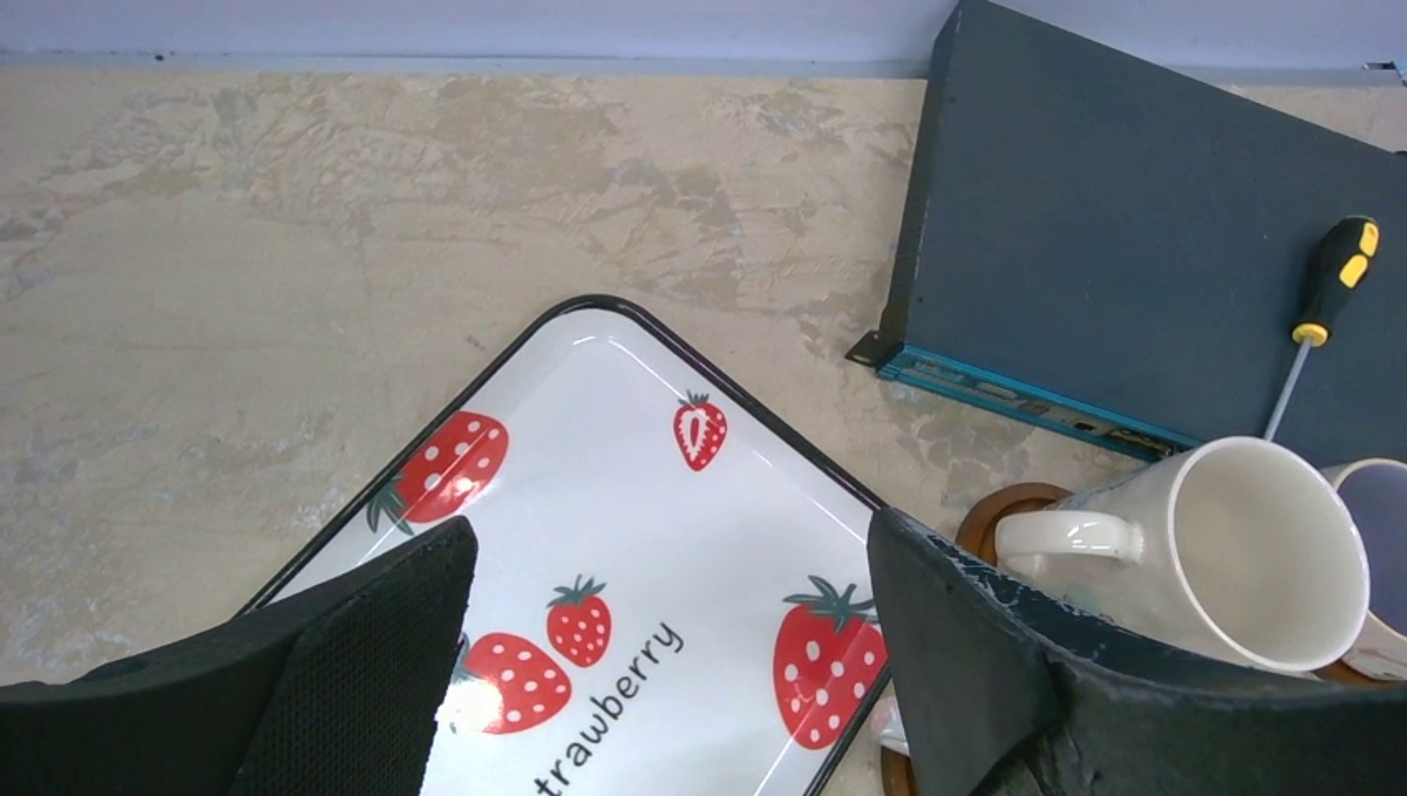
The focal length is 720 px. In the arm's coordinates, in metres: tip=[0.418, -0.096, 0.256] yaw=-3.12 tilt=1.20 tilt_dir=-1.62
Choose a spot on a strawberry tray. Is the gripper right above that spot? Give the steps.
Strawberry tray: at (671, 670)
Going straight down, the gripper lands at: (612, 615)
Error right in the picture ≈ 0.030 m
Error up in the picture ≈ -0.027 m
Picture right, in the arm's axes = (cos(yaw), sin(yaw)) = (cos(-3.12), sin(-3.12)) = (-1.000, -0.022)
Picture up, in the arm's axes = (-sin(yaw), cos(yaw)) = (0.022, -1.000)
Move = error right * picture right + error up * picture up = 0.030 * (-1.000, -0.022) + (-0.027) * (0.022, -1.000) = (-0.031, 0.026) m
Target = tip + move = (0.418, -0.096) + (-0.031, 0.026) = (0.387, -0.070) m
Distance to move = sqrt((-0.031)^2 + 0.026^2) = 0.040 m
Lined up (within 0.02 m)? 0.040 >= 0.02, so no
